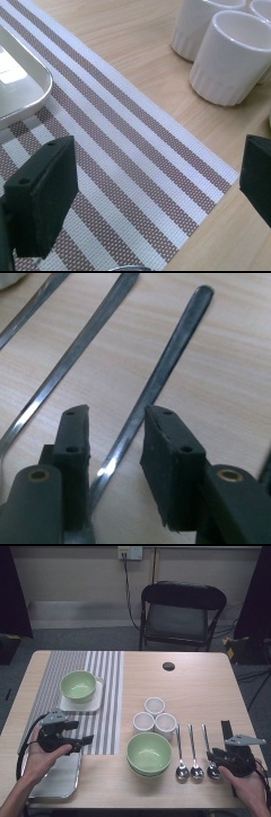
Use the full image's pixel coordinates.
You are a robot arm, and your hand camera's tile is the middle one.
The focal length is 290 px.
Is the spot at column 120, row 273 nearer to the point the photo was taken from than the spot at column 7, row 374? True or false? False.
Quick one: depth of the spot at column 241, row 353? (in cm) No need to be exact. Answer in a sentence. The depth is 15 cm.
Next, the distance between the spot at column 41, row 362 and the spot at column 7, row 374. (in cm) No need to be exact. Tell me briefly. Somewhere around 2 cm.
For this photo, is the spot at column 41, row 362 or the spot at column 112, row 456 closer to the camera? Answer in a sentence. The spot at column 112, row 456 is closest.
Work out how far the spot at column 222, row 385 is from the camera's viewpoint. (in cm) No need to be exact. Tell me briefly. 14 cm or so.
